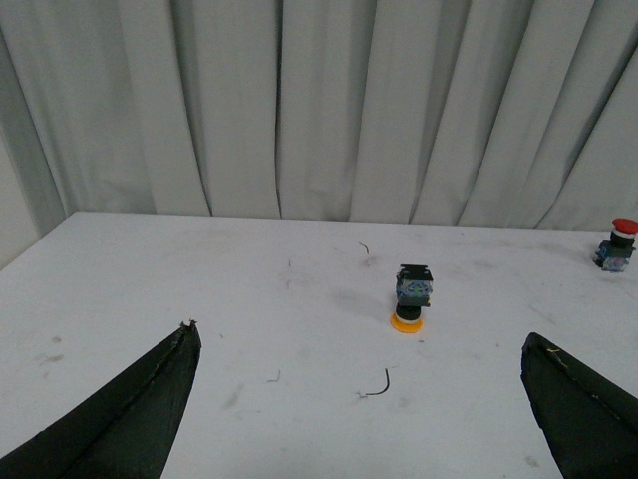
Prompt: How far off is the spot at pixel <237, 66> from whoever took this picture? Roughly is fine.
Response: roughly 0.53 meters

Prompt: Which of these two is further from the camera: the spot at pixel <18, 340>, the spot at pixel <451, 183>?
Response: the spot at pixel <451, 183>

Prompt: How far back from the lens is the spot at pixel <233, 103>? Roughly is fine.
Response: roughly 0.56 meters

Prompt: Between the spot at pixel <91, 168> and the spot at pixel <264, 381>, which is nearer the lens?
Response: the spot at pixel <264, 381>

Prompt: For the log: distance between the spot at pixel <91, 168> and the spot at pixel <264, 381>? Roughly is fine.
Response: roughly 0.47 meters

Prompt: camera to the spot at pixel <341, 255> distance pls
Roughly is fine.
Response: roughly 0.60 meters

